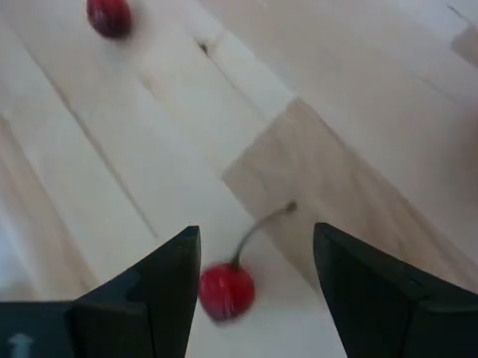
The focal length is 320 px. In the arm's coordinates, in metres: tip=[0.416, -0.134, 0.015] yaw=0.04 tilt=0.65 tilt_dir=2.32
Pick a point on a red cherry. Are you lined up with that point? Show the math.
Red cherry: at (226, 291)
Spot straight below the gripper: (273, 236)
Error right in the image ≈ -0.012 m
Error up in the image ≈ -0.019 m
Image right, in the arm's axes = (cos(yaw), sin(yaw)) = (cos(0.04), sin(0.04)) = (0.999, 0.040)
Image up, in the arm's axes = (-sin(yaw), cos(yaw)) = (-0.040, 0.999)
Move = error right × image right + error up × image up = -0.012 × (0.999, 0.040) + (-0.019) × (-0.040, 0.999) = (-0.011, -0.019) m
Goal = tip + move = (0.416, -0.134) + (-0.011, -0.019) = (0.405, -0.153) m
Length of the move = √((-0.011)² + (-0.019)²) = 0.022 m
Lined up (within 0.02 m)? 0.022 ≥ 0.02, so no
